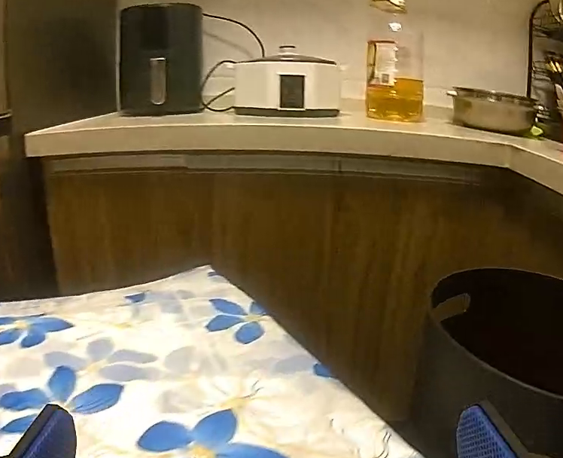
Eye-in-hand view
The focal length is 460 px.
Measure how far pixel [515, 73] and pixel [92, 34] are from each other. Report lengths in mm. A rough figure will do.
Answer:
1301 millimetres
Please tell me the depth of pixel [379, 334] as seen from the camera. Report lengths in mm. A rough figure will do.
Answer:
998 millimetres
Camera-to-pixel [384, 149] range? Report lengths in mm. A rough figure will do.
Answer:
862 millimetres
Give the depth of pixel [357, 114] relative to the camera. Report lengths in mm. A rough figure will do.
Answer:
1241 millimetres
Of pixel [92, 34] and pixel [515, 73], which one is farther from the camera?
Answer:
pixel [515, 73]
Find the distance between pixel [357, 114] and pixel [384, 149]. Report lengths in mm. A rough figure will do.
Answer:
413 millimetres
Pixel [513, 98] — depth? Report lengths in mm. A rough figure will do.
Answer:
1130 millimetres
